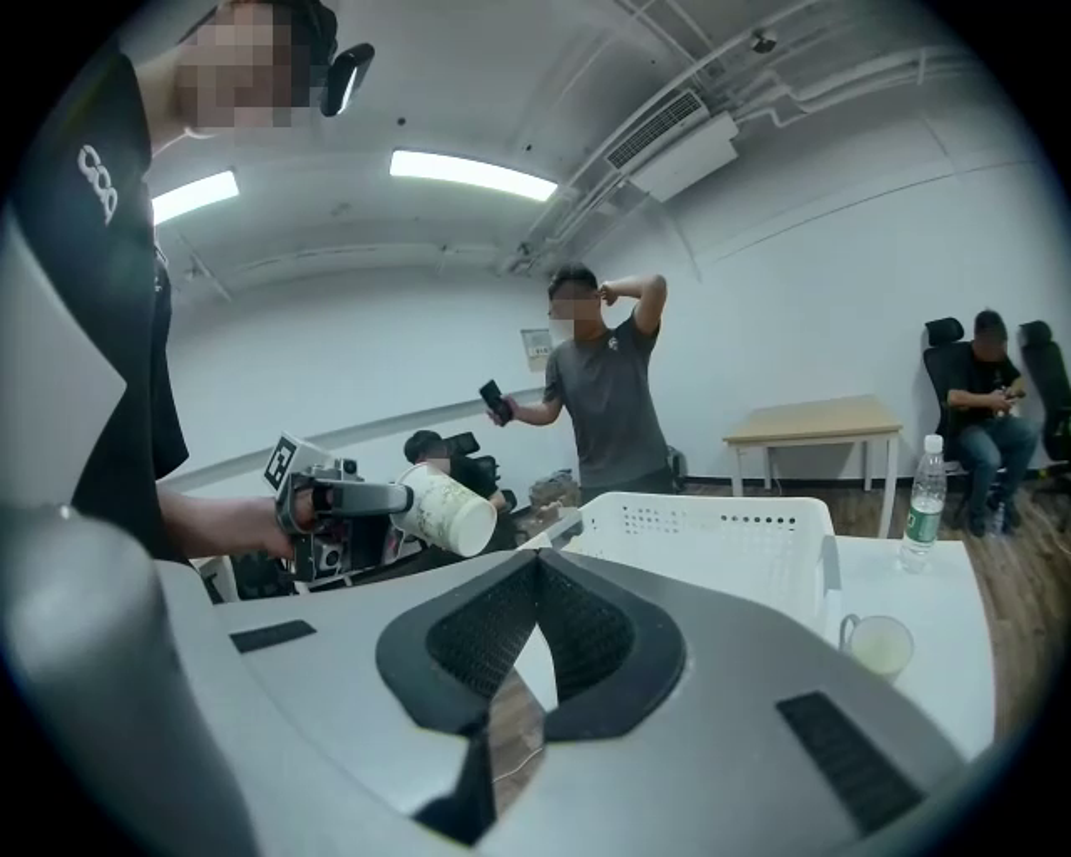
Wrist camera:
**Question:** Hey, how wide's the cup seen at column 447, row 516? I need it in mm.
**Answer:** 74 millimeters

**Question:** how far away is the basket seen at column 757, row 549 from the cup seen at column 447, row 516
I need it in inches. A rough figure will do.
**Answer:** 16 inches

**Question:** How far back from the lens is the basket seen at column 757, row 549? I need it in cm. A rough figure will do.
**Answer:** 27 centimeters

